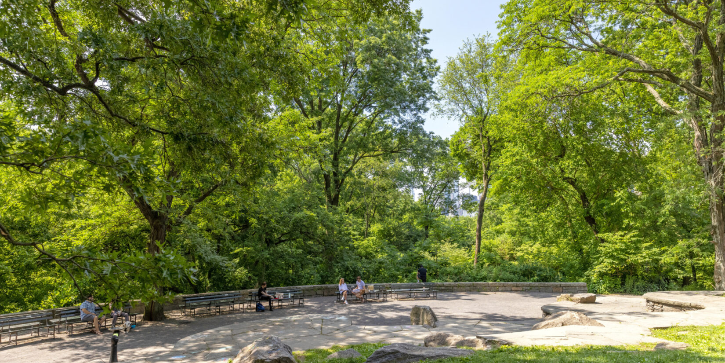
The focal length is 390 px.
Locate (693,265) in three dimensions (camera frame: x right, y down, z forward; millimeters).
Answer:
(15680, 3980, 18453)

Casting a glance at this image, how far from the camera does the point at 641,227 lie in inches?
725

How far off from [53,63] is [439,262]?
1930 centimetres

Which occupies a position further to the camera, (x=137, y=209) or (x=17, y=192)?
(x=137, y=209)

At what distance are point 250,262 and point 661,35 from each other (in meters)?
20.1

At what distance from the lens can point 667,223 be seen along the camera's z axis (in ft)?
61.5

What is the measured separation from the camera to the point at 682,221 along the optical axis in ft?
63.6

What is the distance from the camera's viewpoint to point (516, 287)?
60.7 feet

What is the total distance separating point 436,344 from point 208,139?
223 inches

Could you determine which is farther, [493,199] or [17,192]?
[493,199]

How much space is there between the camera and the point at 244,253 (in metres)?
15.6

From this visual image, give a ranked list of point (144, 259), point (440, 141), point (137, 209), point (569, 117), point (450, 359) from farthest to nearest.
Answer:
1. point (440, 141)
2. point (569, 117)
3. point (137, 209)
4. point (450, 359)
5. point (144, 259)

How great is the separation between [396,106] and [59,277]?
1643cm

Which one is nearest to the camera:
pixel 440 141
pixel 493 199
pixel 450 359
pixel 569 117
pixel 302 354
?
pixel 450 359

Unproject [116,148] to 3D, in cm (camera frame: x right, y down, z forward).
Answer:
(-208, -28, 330)

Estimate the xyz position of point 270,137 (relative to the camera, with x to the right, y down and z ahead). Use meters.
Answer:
(-2.03, -0.97, 8.60)

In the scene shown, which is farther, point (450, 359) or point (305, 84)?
point (305, 84)

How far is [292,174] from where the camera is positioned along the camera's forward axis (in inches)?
672

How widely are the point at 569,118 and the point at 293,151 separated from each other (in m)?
12.8

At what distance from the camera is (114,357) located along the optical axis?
7125mm

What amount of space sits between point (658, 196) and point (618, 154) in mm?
2640

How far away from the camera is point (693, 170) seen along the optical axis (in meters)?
15.9

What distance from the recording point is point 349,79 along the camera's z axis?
22000mm
